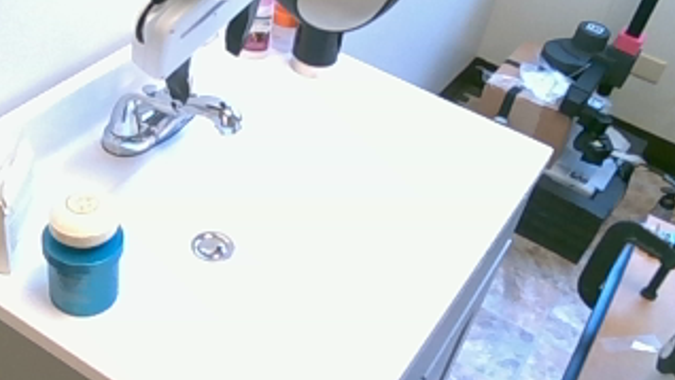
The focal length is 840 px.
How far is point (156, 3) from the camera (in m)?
0.697
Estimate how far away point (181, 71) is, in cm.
81.3
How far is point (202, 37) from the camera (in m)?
0.783
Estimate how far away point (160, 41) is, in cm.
72.1
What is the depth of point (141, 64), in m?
0.760
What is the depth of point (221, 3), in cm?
77.0
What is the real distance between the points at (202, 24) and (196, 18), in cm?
1.5
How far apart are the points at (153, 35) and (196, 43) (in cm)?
6.7
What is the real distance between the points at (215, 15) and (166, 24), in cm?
7.7
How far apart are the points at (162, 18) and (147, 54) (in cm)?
4.1
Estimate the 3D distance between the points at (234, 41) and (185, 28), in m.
0.158
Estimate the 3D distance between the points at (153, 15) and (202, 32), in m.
0.078
